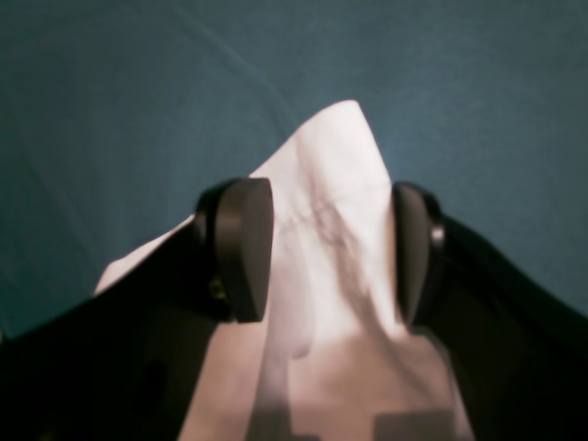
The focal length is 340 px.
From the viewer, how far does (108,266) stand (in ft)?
0.625

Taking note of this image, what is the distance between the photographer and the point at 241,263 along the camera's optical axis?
8.5cm

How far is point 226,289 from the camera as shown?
89 mm

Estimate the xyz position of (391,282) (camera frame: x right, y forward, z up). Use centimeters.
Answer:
(2.9, 9.6, -1.8)

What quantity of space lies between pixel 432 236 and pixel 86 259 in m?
0.196

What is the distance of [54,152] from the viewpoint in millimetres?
213

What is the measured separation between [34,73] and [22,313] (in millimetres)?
157

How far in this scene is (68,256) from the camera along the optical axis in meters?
0.211

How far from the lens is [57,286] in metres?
0.219

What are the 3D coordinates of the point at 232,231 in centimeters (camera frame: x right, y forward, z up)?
(-1.4, 8.3, -0.3)

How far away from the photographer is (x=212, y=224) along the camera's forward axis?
85 mm

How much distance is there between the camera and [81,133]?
197 mm

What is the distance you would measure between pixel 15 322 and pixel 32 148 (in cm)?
12.2

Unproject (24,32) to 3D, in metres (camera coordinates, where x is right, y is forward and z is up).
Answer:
(-0.169, 0.228, 0.119)

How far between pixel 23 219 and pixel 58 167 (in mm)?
56

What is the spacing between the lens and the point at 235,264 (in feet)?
0.278

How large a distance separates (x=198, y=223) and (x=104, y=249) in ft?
0.435
